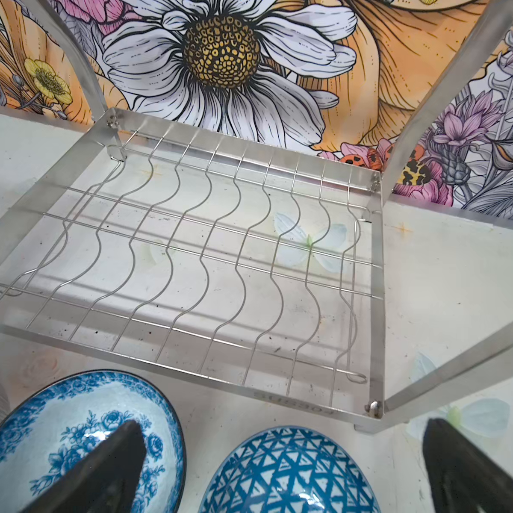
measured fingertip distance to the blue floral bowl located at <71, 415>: 19.3 centimeters
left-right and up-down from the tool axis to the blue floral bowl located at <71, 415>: 15.1 centimeters to the left, then 9.1 centimeters down
